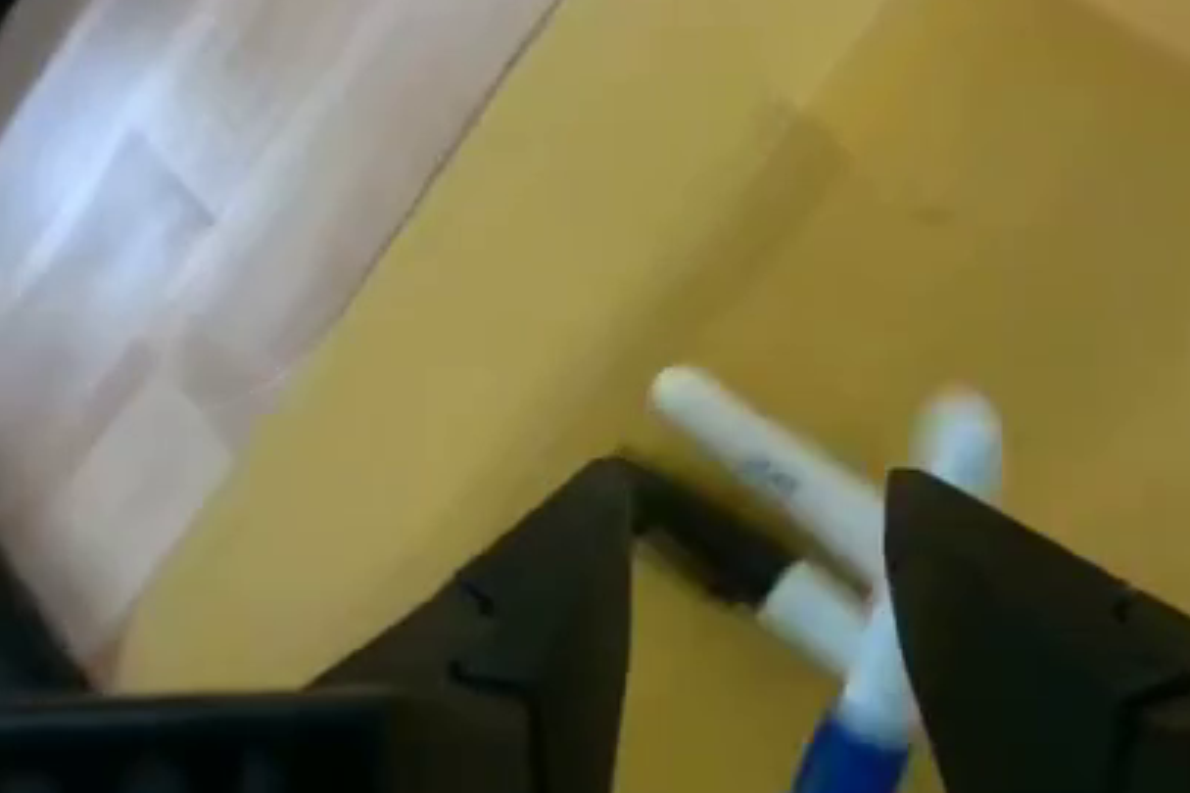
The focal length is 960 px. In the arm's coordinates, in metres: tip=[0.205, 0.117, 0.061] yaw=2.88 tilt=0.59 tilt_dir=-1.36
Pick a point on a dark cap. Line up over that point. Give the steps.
Dark cap: pixel (721, 541)
Spot straight below the gripper: (837, 506)
Error right in the image ≈ -0.022 m
Error up in the image ≈ -0.006 m
Image right, in the arm's axes = (cos(yaw), sin(yaw)) = (cos(2.88), sin(2.88)) = (-0.966, 0.259)
Image up, in the arm's axes = (-sin(yaw), cos(yaw)) = (-0.259, -0.966)
Move = error right × image right + error up × image up = -0.022 × (-0.966, 0.259) + (-0.006) × (-0.259, -0.966) = (0.023, 0.000) m
Target = tip + move = (0.205, 0.117) + (0.023, 0.000) = (0.228, 0.117) m
Distance to move = √(0.023² + 0.000²) = 0.023 m
Lined up already (within 0.02 m)? 0.023 ≥ 0.02, so no
